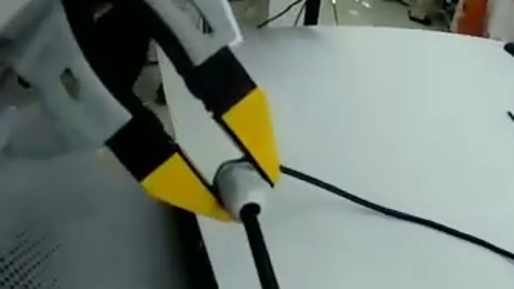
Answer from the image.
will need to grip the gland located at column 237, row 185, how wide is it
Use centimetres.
2.0 centimetres
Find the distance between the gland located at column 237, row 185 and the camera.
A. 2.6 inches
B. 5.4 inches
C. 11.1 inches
B.
